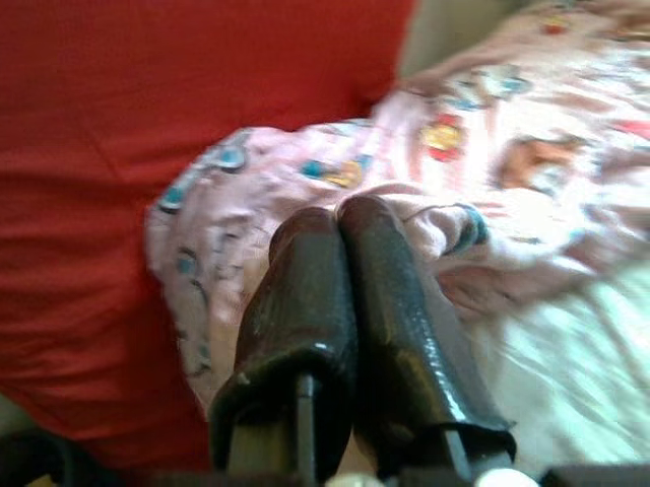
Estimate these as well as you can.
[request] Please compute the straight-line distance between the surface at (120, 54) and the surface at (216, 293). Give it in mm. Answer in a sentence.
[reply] The surface at (120, 54) and the surface at (216, 293) sit about 302 millimeters from each other.
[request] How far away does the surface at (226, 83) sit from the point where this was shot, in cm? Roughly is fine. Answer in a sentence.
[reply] From the lens, the surface at (226, 83) is about 57 centimeters away.
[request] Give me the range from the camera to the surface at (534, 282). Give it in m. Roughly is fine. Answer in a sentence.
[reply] The surface at (534, 282) appears at a camera distance of 0.42 meters.
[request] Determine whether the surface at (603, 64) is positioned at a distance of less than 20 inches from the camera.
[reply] nope
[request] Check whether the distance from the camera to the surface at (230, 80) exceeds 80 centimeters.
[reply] nope
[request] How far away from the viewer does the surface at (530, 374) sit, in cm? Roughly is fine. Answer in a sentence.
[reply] Seen from the camera, the surface at (530, 374) lies at a depth of 37 centimeters.
